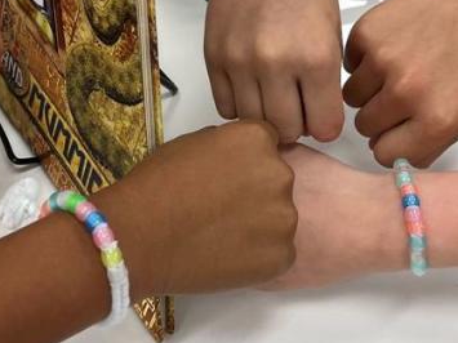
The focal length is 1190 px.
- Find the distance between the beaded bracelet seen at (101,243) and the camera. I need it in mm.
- That's 476 mm.
